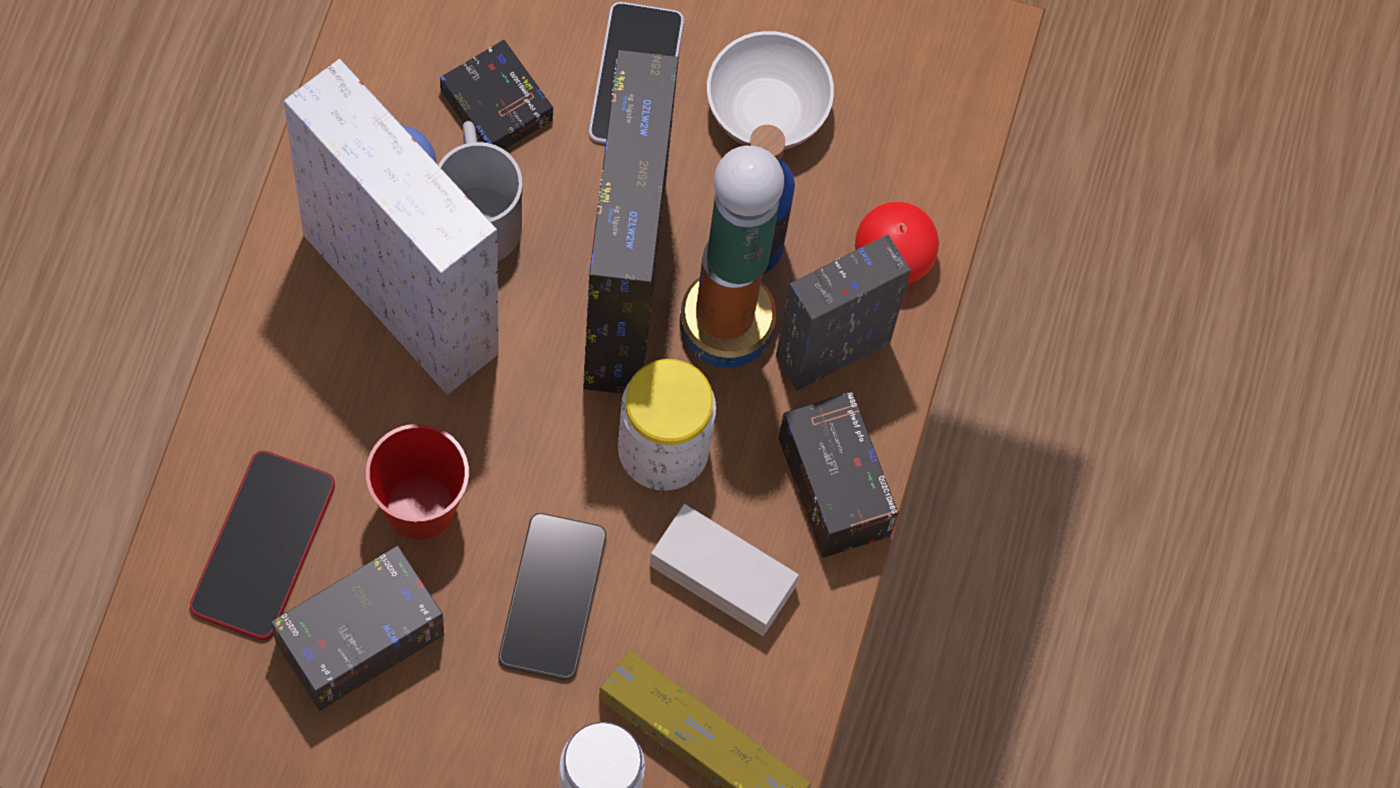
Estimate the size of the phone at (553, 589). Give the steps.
Actual size ~ 14.1 cm
Edges: (535, 673), (569, 519)
Size in the image = sqrt((569 - 535)**2 + (673 - 519)**2) = 158 px
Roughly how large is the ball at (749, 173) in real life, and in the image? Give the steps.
Actual size ~ 5.5 cm
Edges: (749, 146), (749, 215)
Size in the image = 215 - 146 = 69 px
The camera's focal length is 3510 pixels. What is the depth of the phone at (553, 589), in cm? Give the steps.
Depth = focal length * actual size / size in the image = 3510 * 14.1 / 158 = 313.2 cm
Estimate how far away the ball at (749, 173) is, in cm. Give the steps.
Depth = focal length * actual size / size in the image = 3510 * 5.5 / 69 = 279.8 cm
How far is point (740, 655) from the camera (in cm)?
304.4
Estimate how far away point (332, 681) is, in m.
2.95
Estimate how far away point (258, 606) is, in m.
3.03
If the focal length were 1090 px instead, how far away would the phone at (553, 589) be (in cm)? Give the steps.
Depth = focal length * actual size / size in the image = 1090 * 14.1 / 158 = 97.3 cm
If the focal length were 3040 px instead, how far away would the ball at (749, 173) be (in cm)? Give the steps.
Depth = focal length * actual size / size in the image = 3040 * 5.5 / 69 = 242.3 cm
